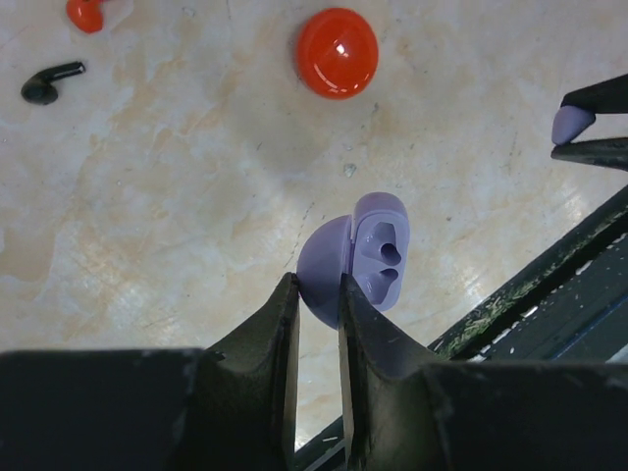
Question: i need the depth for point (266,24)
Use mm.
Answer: 217 millimetres

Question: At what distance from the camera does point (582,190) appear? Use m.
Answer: 0.318 metres

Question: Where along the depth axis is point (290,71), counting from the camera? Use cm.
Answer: 22.8 centimetres

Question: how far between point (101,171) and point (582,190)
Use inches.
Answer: 14.1 inches

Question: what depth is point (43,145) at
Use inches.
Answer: 8.1 inches

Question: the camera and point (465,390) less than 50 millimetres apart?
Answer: yes

